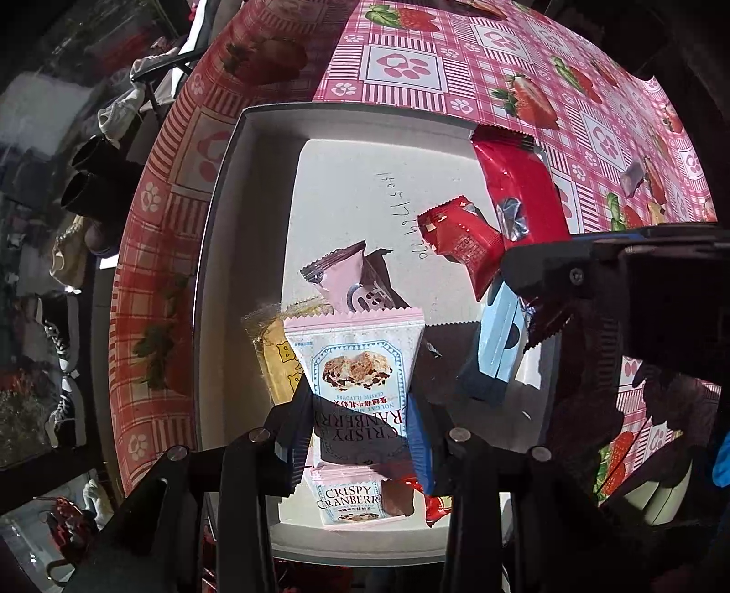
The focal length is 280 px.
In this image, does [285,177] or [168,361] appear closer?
[168,361]

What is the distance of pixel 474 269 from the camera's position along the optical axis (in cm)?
14.7

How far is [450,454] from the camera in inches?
2.86

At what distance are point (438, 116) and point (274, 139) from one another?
0.117m

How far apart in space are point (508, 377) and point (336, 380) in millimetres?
124

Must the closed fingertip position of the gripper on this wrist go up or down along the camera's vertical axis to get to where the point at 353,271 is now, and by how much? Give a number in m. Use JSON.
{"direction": "up", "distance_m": 0.057}

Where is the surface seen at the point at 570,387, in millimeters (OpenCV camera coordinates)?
(177, 65, 179)

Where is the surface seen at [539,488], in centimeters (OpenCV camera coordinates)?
(4.7, 4.7, 5.1)

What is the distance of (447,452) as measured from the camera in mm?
73

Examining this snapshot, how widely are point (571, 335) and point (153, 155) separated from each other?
32.4 cm

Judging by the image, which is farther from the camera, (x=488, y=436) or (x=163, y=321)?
(x=488, y=436)

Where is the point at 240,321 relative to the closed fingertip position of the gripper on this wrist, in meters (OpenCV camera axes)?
(-0.077, -0.027, 0.040)

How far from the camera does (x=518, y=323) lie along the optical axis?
6.33 inches

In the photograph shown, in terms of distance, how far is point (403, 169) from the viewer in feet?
0.585

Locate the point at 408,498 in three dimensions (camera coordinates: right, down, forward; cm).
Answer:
(3.5, 13.5, 16.7)

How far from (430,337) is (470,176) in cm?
12.2

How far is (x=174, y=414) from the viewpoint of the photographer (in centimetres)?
15.2

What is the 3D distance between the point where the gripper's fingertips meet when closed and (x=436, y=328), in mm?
71

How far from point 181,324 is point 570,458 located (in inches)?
13.23

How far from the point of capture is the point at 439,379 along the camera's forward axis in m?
0.174

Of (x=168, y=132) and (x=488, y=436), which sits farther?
(x=488, y=436)

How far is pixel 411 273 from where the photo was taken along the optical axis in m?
0.176

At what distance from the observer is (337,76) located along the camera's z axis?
18.3 cm

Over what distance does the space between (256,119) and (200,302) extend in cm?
12.8

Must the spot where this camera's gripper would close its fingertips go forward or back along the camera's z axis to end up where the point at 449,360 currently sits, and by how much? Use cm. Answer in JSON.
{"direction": "forward", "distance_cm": 4.4}
